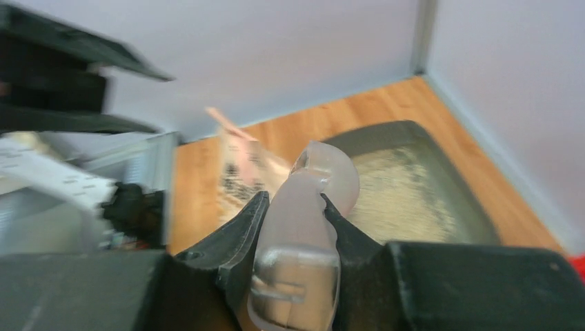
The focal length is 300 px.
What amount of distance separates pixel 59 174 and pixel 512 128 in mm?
851

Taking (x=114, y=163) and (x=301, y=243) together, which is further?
(x=114, y=163)

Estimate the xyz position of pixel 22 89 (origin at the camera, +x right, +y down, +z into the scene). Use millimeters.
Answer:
(-220, -61, 241)

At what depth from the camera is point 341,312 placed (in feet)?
0.199

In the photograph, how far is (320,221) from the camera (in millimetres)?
103

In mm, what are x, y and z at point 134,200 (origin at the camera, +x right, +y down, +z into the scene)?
(-301, 71, 570)

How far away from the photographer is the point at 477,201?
491 millimetres

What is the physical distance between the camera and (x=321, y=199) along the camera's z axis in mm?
129

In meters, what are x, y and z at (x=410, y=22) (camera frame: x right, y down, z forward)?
(0.309, -0.360, 0.747)

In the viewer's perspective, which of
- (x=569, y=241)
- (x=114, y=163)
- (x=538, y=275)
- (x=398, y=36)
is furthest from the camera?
(x=114, y=163)

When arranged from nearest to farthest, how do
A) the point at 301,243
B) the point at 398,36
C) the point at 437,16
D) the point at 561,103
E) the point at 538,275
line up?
the point at 538,275 → the point at 301,243 → the point at 561,103 → the point at 437,16 → the point at 398,36

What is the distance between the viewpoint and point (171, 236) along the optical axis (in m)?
0.656

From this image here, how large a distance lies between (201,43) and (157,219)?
1.363ft

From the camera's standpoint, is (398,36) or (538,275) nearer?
(538,275)

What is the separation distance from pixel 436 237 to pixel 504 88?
1.037 ft

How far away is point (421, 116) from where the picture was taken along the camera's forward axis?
0.720 metres

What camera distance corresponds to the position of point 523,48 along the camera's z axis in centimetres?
49.6

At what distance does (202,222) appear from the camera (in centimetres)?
66.1

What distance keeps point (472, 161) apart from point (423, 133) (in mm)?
137

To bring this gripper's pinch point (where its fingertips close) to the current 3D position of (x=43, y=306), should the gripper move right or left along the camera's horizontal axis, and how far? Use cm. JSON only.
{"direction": "left", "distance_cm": 2.0}

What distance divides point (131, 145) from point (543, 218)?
0.996 meters

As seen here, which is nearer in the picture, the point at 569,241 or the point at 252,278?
the point at 252,278

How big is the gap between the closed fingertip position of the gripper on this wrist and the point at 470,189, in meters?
0.478

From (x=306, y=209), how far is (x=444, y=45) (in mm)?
763

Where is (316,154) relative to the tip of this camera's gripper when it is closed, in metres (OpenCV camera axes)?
(0.021, -0.023, 0.016)

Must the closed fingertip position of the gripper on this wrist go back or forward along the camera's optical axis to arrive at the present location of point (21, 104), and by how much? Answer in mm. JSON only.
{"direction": "forward", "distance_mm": 93}

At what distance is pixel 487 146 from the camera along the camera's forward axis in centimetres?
64.1
